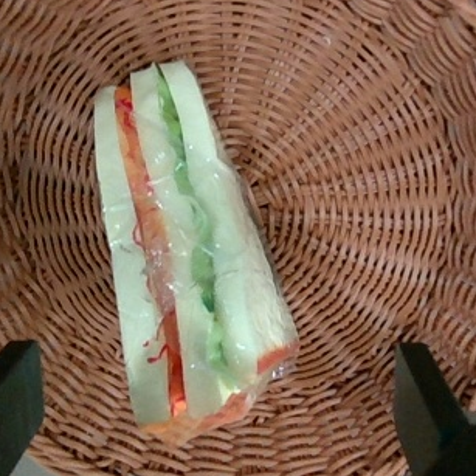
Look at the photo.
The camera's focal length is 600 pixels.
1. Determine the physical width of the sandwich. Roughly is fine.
Roughly 2 in
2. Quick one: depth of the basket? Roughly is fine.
Roughly 11 in
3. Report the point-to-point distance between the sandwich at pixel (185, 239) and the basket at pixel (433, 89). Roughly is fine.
Roughly 5 in
